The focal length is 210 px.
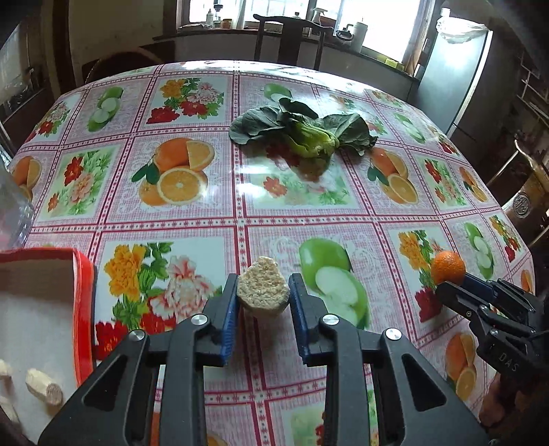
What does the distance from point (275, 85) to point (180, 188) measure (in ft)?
0.705

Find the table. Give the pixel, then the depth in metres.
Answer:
[213,213], 0.162 metres

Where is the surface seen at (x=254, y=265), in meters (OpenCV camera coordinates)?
(-0.005, 0.021, 0.109)

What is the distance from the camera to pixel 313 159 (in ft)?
0.700

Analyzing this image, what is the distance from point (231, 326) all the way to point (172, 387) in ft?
0.137

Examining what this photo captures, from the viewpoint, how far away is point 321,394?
0.314ft

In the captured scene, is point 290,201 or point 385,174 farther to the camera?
point 385,174

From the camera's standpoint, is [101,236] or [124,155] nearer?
[101,236]

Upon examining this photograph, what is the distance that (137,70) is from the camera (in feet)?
0.749

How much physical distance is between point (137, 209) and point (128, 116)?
0.487 feet

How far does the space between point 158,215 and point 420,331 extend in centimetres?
23.7

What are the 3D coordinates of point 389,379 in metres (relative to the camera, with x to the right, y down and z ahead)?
(0.040, 0.050, 0.045)

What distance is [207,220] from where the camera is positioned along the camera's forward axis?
0.519 ft

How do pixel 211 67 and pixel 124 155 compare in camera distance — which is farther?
pixel 211 67

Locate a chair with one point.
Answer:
[292, 37]

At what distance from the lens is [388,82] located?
3.548 ft

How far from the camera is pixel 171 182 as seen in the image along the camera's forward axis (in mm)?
175

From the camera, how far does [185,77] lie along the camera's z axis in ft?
0.772

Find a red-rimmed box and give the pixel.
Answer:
(84, 308)

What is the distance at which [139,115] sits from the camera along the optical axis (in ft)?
0.674
